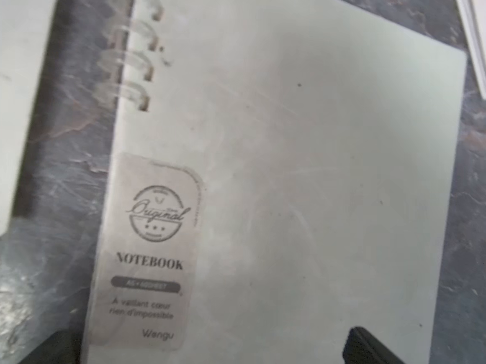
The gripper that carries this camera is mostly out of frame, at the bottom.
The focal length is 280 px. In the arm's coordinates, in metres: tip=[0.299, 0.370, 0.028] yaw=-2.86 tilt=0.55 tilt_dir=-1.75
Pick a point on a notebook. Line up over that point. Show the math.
Notebook: at (287, 116)
Where the gripper would land: (202, 337)
Offset right in the image ≈ 0.035 m
Offset up in the image ≈ 0.081 m
Image right, in the arm's axes = (cos(yaw), sin(yaw)) = (cos(-2.86), sin(-2.86)) = (-0.961, -0.278)
Image up, in the arm's axes = (-sin(yaw), cos(yaw)) = (0.278, -0.961)
Move = offset right * image right + offset up * image up = 0.035 * (-0.961, -0.278) + 0.081 * (0.278, -0.961) = (-0.011, -0.088) m
Goal = tip + move = (0.299, 0.370) + (-0.011, -0.088) = (0.288, 0.282) m
Distance to move = sqrt((-0.011)^2 + (-0.088)^2) = 0.089 m
Lined up already (within 0.02 m)? 0.089 >= 0.02, so no
